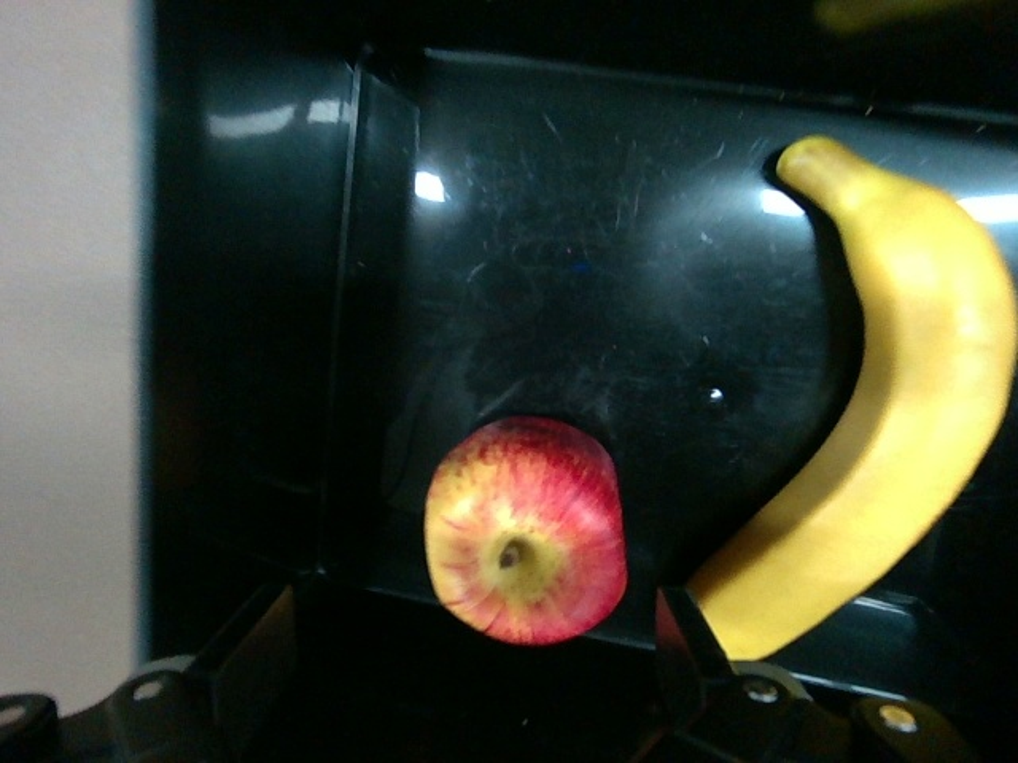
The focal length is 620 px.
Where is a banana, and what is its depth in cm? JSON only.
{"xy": [913, 433], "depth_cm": 18.7}
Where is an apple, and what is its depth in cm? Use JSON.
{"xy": [525, 541], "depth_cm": 18.5}
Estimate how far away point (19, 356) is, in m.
0.270
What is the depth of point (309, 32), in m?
0.189
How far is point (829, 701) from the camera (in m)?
0.241
